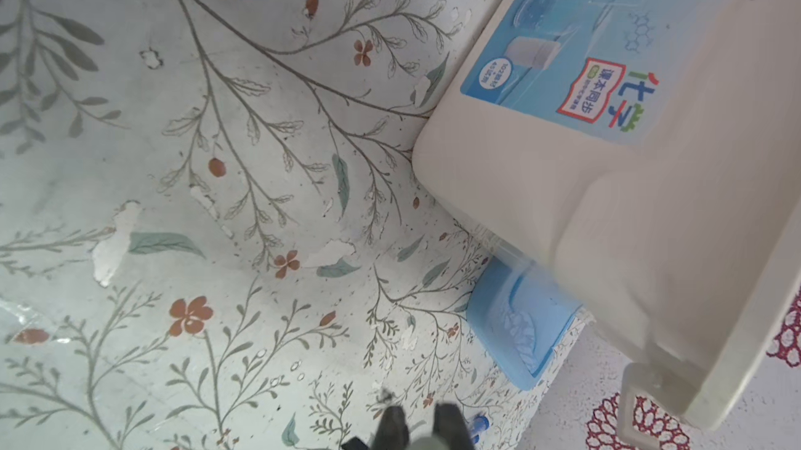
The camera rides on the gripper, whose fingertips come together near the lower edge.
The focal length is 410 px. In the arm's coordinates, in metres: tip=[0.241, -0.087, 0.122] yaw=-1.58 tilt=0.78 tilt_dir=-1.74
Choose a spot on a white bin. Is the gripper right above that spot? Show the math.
White bin: at (700, 157)
Going straight down, the gripper lands at: (207, 201)
Gap right in the picture ≈ 0.129 m
Gap up in the picture ≈ 0.022 m
Picture right, in the arm's axes = (cos(yaw), sin(yaw)) = (cos(-1.58), sin(-1.58)) = (-0.009, -1.000)
Picture up, in the arm's axes = (-sin(yaw), cos(yaw)) = (1.000, -0.009)
Move = gap right · picture right + gap up · picture up = 0.129 · (-0.009, -1.000) + 0.022 · (1.000, -0.009) = (0.021, -0.129) m
New position = tip + move = (0.241, -0.087) + (0.021, -0.129) = (0.262, -0.216) m
Distance to move = √(0.021² + (-0.129)²) = 0.131 m
Lined up (within 0.02 m)? 0.131 ≥ 0.02, so no
